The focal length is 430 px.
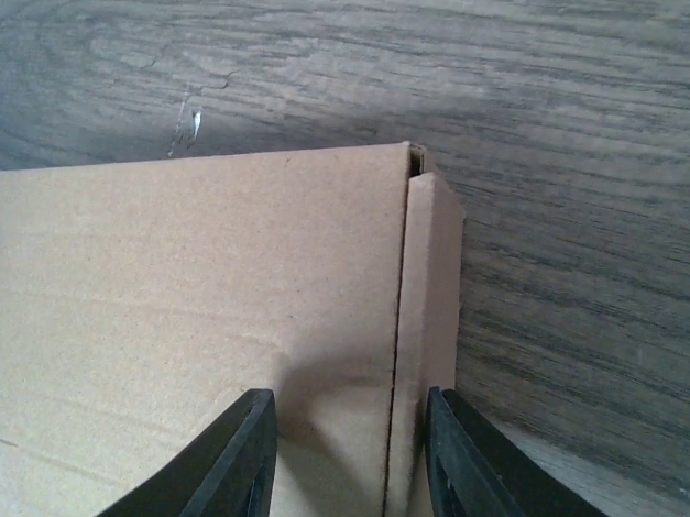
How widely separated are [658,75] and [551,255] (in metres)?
0.06

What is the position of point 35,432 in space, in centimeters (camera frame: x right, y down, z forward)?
(-9.4, 5.3, 12.8)

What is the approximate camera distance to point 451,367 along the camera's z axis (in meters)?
0.12

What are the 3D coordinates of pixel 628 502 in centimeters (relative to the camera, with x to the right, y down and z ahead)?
(7.6, 6.6, 11.4)

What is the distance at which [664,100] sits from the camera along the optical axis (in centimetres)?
11.6

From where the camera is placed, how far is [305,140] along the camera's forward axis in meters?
0.16

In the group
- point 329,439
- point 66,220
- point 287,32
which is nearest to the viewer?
point 329,439

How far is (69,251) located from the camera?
131 mm

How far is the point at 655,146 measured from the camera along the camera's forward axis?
117 mm

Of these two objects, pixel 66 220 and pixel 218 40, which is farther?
pixel 218 40

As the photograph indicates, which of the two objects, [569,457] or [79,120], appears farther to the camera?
[79,120]

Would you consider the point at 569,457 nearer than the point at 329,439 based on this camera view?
No

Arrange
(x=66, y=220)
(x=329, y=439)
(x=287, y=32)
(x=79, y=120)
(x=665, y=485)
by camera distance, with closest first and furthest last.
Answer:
(x=329, y=439), (x=665, y=485), (x=66, y=220), (x=287, y=32), (x=79, y=120)

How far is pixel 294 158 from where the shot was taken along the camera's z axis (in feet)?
0.33

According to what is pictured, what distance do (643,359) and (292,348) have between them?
9.4 centimetres

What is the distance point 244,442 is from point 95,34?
0.737ft

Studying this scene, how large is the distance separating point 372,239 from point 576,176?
0.07 m

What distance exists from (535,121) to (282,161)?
0.08 meters

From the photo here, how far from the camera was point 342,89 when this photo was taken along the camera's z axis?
0.15 m

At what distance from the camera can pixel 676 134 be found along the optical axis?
4.52 inches

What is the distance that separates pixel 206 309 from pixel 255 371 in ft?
0.07

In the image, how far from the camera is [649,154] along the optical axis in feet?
0.38

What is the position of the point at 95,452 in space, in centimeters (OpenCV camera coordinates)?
(-6.9, 5.4, 11.8)
